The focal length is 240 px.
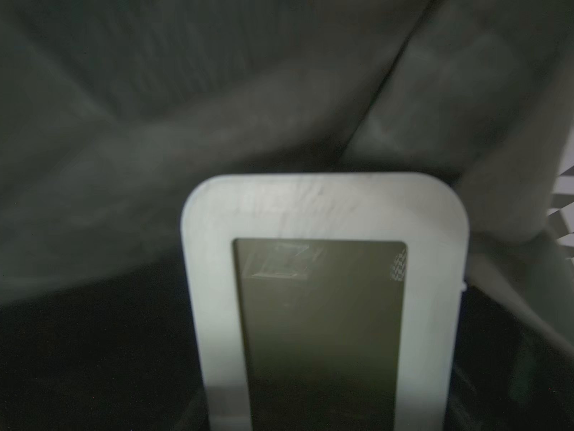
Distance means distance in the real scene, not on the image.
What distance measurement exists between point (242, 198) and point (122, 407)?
0.072 metres

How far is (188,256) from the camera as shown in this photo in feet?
0.208

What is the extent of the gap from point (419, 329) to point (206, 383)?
0.198ft

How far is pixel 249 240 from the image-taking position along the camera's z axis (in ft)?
0.200

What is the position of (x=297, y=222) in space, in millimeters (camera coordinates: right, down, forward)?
(3, 2, 59)

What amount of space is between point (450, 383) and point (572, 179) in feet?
0.686

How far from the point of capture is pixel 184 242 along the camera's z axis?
0.063 metres

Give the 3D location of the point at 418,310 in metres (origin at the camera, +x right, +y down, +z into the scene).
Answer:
(0.033, 0.022, 0.059)

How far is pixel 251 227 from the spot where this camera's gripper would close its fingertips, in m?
0.061

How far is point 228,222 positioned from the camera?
0.061 metres

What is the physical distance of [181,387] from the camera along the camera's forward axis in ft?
0.245

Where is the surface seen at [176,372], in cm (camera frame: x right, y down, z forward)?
(-3.6, 4.8, 8.0)

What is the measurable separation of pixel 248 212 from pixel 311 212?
1.6 centimetres

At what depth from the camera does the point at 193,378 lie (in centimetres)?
7.6

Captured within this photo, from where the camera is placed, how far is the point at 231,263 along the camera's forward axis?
63mm

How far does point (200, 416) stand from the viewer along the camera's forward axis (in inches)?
2.70

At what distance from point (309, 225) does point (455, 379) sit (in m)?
0.061

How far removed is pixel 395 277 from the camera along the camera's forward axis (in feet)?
0.191

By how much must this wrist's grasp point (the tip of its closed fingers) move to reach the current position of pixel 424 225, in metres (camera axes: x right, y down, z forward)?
(0.028, -0.050, -0.039)

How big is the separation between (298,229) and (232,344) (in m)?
0.036
